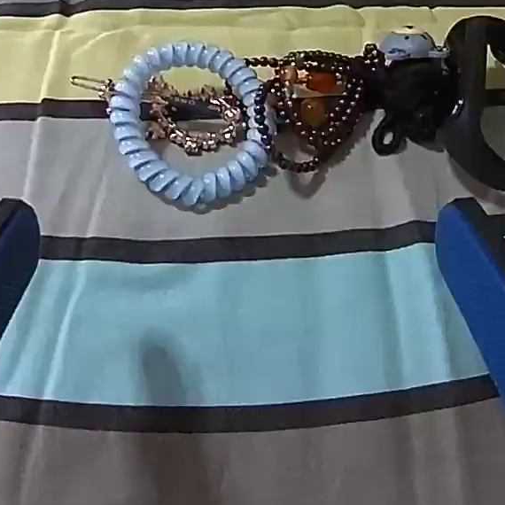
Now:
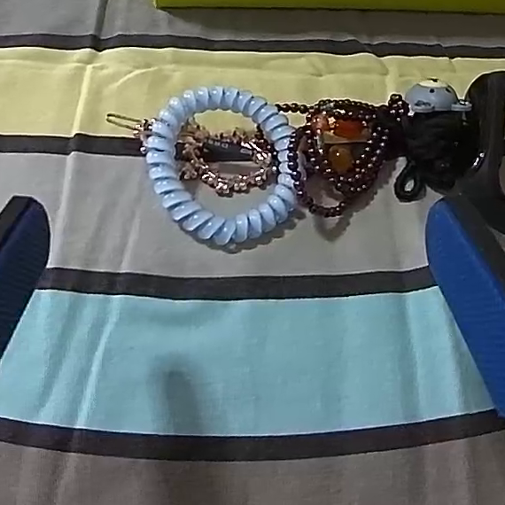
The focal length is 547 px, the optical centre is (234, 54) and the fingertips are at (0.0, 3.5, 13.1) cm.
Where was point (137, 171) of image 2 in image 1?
[104, 133]
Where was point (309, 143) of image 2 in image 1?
[278, 95]
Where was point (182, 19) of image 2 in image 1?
out of view
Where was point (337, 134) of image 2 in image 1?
[310, 87]
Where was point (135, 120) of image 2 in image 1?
[99, 81]
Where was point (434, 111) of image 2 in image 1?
[410, 58]
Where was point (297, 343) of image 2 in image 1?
[272, 307]
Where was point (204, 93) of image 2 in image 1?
[168, 49]
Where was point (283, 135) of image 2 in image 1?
[250, 89]
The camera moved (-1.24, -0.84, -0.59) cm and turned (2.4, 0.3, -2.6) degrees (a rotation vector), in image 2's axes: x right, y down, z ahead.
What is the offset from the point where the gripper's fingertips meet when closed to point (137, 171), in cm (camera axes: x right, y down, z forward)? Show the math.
Match in image 1: (104, 133)
Lens distortion: small
Corrected for the turn = (104, 133) rotated by (-2.4, -0.3, 2.6) degrees = (96, 151)
Parallax in x = 96 - 137 = -41 px
Pixels from centre = 96 - 234 = -138 px
Depth = (focal length * move right - pixels from centre * move ahead) / parallax = (547 * (-1.24) - (-138) * (-0.59)) / (-41) = (-678.28 - 81.42) / (-41) = -759.7 / (-41) = 18.5 cm
Right of the camera: about -3.4 cm
Down from the camera: about 4.1 cm
From the fingertips = (right, down, depth) - fingertips = (-3.4, 4.1, 18.5) - (0.0, 3.5, 13.1) = (-3.4, 0.6, 5.4) cm
Would the fingertips close on that exact spot? no
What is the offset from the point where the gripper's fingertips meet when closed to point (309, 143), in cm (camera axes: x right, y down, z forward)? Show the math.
Match in image 1: (278, 95)
Lens distortion: small
Corrected for the turn = (278, 95) rotated by (-2.4, -0.3, 2.6) degrees = (273, 120)
Parallax in x = 273 - 309 = -36 px
Pixels from centre = 273 - 234 = 39 px
Depth = (focal length * move right - pixels from centre * move ahead) / parallax = (547 * (-1.24) - 39 * (-0.59)) / (-36) = (-678.28 - (-23.01)) / (-36) = -655.27 / (-36) = 18.2 cm
Right of the camera = (x - centre x) * depth / focal length = (309 - 234) * 18.2 / 547 = 2.5 cm
Down from the camera = (y - centre y) * depth / focal length = (143 - 54) * 18.2 / 547 = 3.0 cm
From the fingertips = (right, down, depth) - fingertips = (2.5, 3.0, 18.2) - (0.0, 3.5, 13.1) = (2.5, -0.5, 5.1) cm
Would the fingertips close on that exact spot? no
